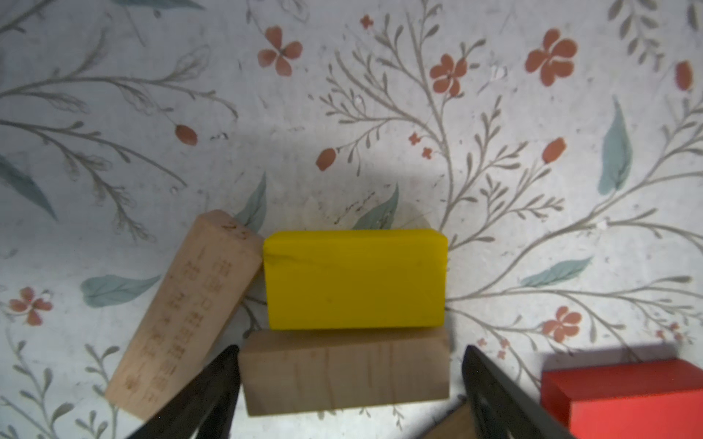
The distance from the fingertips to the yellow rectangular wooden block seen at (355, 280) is 0.04 m.
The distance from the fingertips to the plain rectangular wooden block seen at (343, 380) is 0.01 m.
